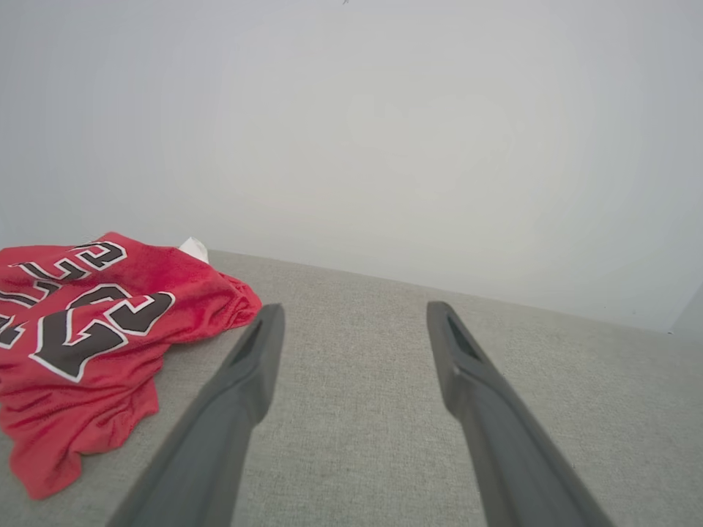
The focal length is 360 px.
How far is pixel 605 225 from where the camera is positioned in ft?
2.01

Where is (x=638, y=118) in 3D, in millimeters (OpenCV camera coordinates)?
(444, -224, 527)

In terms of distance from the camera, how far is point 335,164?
0.56 m

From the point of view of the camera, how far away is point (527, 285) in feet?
2.18

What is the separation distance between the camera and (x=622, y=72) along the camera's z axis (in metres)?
0.49

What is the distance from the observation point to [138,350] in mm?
257

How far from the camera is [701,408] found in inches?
12.99

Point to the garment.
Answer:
[85,343]

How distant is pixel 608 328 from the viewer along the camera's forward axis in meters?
0.45

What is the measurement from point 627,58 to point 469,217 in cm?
31.6

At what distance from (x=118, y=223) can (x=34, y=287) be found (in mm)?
416

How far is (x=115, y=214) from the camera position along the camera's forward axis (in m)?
0.63

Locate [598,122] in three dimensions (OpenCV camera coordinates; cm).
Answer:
(38.0, -21.7, 53.0)

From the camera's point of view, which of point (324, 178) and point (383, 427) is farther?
point (324, 178)

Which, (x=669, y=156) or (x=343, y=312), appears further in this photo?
(x=669, y=156)

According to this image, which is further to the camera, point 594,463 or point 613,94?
point 613,94

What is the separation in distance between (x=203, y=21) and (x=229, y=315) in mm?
420

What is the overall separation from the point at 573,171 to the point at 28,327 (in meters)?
0.69
